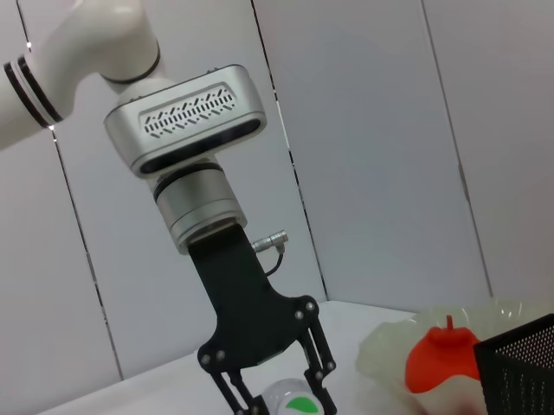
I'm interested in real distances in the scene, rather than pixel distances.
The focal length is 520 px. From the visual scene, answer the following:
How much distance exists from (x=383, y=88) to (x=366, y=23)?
0.306 feet

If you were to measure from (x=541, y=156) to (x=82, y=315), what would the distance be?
0.69 meters

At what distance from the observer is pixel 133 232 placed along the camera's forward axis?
2.890ft

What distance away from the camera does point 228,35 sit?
3.164ft

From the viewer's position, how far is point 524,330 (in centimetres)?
36.2

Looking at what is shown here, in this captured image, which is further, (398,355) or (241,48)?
(241,48)

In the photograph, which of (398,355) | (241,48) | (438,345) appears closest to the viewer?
(438,345)

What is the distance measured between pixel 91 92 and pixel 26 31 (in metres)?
0.13

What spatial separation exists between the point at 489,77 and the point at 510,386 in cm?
38.6

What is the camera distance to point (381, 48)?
0.73 metres

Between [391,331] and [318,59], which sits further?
[318,59]

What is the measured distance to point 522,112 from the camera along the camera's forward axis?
1.877 feet

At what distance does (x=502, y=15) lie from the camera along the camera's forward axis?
56.3cm

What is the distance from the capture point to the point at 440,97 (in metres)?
0.66

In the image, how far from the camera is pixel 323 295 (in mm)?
1030

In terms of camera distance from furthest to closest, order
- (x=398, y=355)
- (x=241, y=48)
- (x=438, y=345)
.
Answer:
1. (x=241, y=48)
2. (x=398, y=355)
3. (x=438, y=345)

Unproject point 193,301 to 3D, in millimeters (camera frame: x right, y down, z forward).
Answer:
(-156, 162, 920)

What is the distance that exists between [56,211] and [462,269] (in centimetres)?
61.2

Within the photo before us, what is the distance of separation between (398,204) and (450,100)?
18.6 cm

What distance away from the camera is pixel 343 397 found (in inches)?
22.99

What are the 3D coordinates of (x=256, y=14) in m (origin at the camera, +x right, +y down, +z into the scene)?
(-0.049, -0.365, 0.988)

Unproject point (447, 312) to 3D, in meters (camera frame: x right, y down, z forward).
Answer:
(0.190, 0.121, 0.611)

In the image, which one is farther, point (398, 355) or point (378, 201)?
point (378, 201)
